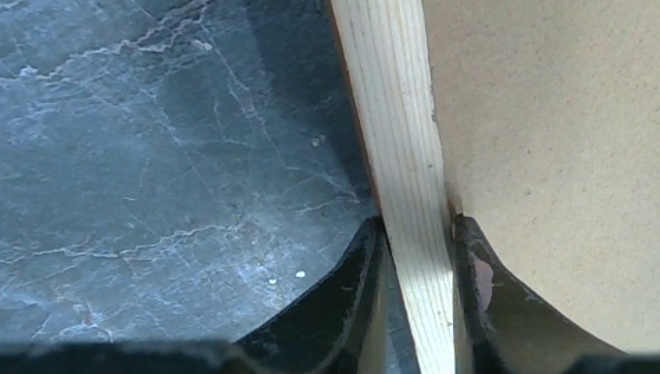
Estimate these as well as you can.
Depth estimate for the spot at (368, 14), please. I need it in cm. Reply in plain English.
Around 10.6 cm.

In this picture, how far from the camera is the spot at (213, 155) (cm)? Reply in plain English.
The depth is 13.6 cm.

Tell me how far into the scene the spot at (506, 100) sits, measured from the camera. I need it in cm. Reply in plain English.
Around 13.5 cm.

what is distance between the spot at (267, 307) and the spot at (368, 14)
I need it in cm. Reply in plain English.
About 9.6 cm, straight-line.

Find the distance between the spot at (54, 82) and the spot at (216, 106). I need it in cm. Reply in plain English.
Estimated: 2.9 cm.

